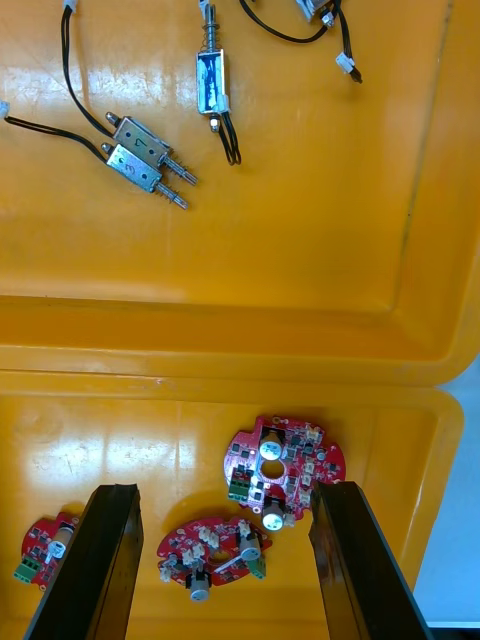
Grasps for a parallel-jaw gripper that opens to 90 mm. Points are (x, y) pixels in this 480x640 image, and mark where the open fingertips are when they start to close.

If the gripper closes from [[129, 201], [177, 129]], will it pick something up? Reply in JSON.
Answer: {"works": true}

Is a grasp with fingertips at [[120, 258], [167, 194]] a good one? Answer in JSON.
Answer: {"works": false, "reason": "slips"}

